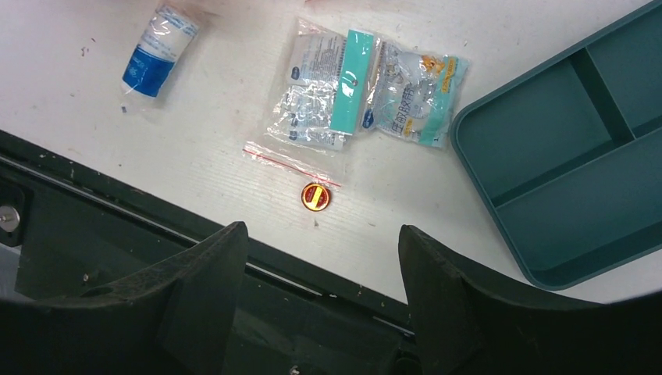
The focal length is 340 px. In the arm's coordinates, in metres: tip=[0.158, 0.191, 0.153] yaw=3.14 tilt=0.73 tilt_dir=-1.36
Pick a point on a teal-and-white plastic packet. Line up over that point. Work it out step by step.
Teal-and-white plastic packet: at (419, 78)
Where the gripper would land: (356, 181)
Gap right in the image ≈ 0.049 m
Gap up in the image ≈ 0.083 m
Image right, in the arm's axes = (cos(yaw), sin(yaw)) = (cos(3.14), sin(3.14)) = (-1.000, 0.002)
Image up, in the arm's axes = (-sin(yaw), cos(yaw)) = (-0.002, -1.000)
Move = gap right × image right + gap up × image up = 0.049 × (-1.000, 0.002) + 0.083 × (-0.002, -1.000) = (-0.049, -0.083) m
Target = tip + move = (0.158, 0.191) + (-0.049, -0.083) = (0.109, 0.108) m
Length of the move = √((-0.049)² + (-0.083)²) = 0.096 m
Lined up before the move (within 0.02 m)? 0.096 ≥ 0.02, so no
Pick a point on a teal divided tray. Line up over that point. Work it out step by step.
Teal divided tray: at (557, 140)
Where the gripper would land: (356, 181)
Gap right in the image ≈ 0.158 m
Gap up in the image ≈ 0.037 m
Image right, in the arm's axes = (cos(yaw), sin(yaw)) = (cos(3.14), sin(3.14)) = (-1.000, 0.002)
Image up, in the arm's axes = (-sin(yaw), cos(yaw)) = (-0.002, -1.000)
Move = gap right × image right + gap up × image up = 0.158 × (-1.000, 0.002) + 0.037 × (-0.002, -1.000) = (-0.158, -0.037) m
Target = tip + move = (0.158, 0.191) + (-0.158, -0.037) = (0.000, 0.154) m
Length of the move = √((-0.158)² + (-0.037)²) = 0.162 m
Lined up before the move (within 0.02 m)? 0.162 ≥ 0.02, so no
